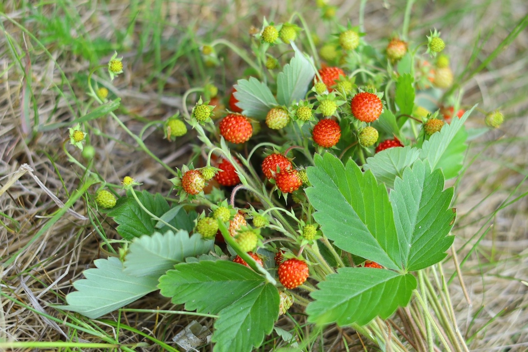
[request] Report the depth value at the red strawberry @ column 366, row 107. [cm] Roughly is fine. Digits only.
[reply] 19
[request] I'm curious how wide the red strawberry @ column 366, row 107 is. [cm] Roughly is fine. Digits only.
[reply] 1
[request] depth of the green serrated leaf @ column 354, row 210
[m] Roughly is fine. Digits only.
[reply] 0.19
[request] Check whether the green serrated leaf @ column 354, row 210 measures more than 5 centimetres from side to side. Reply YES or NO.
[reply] NO.
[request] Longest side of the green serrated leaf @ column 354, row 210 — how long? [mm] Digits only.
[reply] 45
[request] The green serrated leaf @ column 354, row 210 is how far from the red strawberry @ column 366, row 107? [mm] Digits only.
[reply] 35
